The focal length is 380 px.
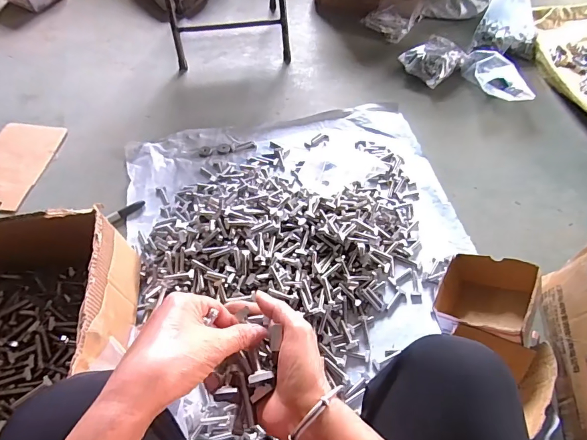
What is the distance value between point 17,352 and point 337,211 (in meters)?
0.59

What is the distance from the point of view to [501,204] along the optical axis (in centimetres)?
84.7

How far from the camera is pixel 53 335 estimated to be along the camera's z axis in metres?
0.63

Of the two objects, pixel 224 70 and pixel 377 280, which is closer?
pixel 377 280

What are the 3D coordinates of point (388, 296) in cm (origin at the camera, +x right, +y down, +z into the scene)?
(18.8, 15.1, 72.8)

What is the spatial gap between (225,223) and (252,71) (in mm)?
612

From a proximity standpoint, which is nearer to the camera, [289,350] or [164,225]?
[289,350]

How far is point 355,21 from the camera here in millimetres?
1323

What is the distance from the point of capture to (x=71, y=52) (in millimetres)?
1228

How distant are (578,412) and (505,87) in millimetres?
842

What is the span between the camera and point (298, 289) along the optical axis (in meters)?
0.70

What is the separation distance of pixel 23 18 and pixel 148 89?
581mm

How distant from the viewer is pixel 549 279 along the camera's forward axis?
0.68 meters

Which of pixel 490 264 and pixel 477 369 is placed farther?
pixel 490 264

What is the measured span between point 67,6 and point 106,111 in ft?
1.88

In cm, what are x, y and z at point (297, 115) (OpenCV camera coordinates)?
(1.4, -27.4, 102.5)

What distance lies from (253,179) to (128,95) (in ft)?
1.68

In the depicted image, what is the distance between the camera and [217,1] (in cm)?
137.7

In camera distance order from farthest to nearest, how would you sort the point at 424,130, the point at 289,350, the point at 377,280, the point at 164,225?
the point at 424,130 → the point at 164,225 → the point at 377,280 → the point at 289,350

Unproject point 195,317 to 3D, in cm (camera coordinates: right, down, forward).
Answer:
(-7.4, 7.5, 29.4)

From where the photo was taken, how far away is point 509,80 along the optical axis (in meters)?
1.02

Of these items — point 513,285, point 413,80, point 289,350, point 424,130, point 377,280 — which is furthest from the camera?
point 413,80

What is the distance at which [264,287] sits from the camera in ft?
2.26
